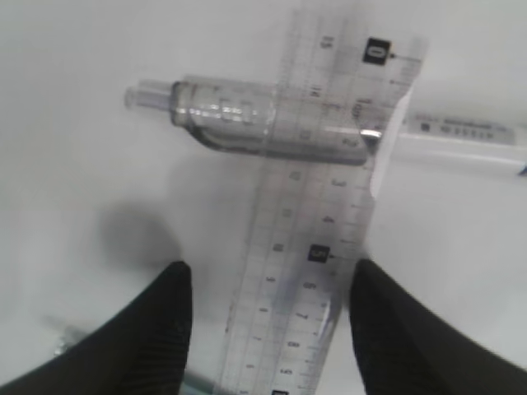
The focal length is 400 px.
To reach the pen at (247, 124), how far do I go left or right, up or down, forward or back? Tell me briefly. Shift 1 cm to the left, 5 cm up and 1 cm back.
